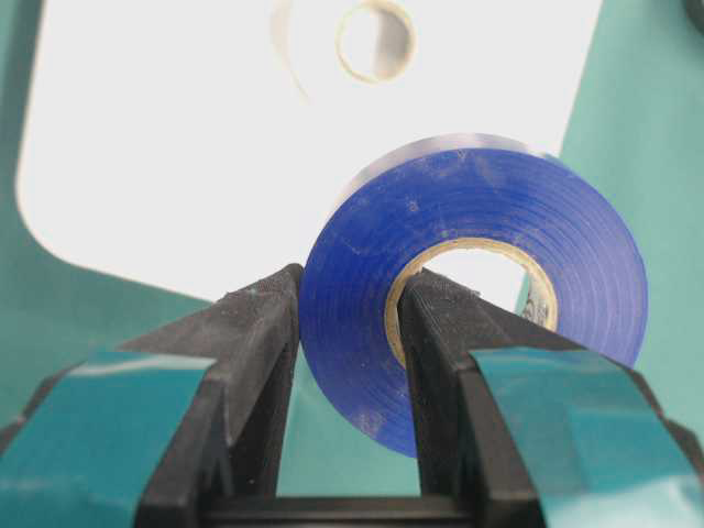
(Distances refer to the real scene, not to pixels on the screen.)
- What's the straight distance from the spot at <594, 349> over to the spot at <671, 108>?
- About 0.238m.
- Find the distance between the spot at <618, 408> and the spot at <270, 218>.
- About 0.278m.
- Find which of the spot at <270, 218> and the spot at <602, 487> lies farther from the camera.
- The spot at <270, 218>.
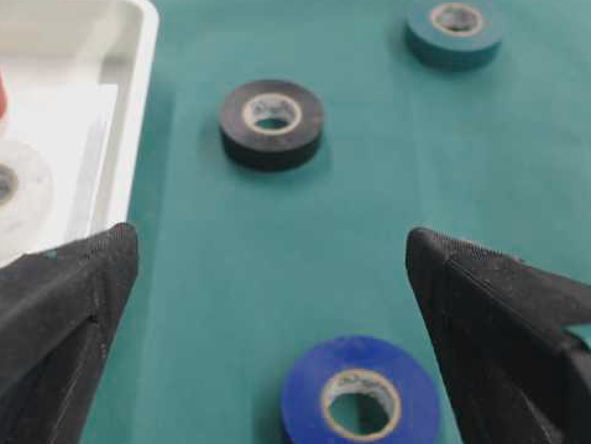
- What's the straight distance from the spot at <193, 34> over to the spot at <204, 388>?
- About 0.288m.
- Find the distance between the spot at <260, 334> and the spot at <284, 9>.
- About 0.288m.
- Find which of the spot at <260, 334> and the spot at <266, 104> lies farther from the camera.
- The spot at <266, 104>.
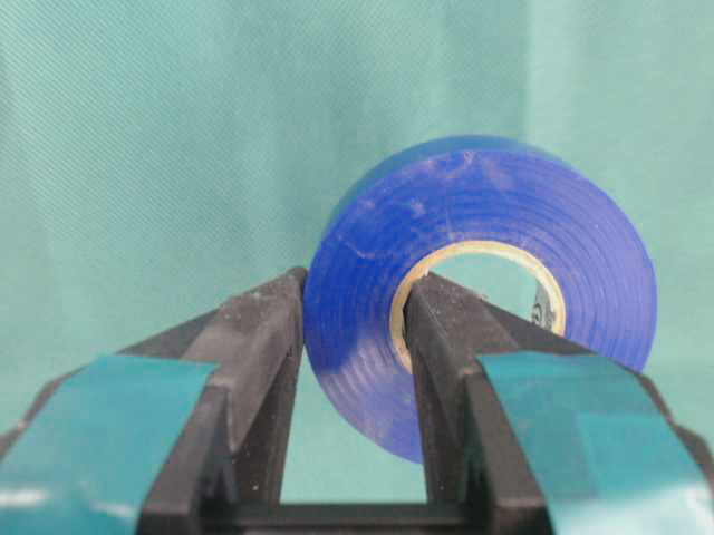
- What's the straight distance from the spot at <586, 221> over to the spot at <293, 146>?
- About 0.113m.
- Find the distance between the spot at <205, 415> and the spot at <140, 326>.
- About 0.169m.
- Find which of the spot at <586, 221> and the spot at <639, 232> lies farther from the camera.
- The spot at <639, 232>.
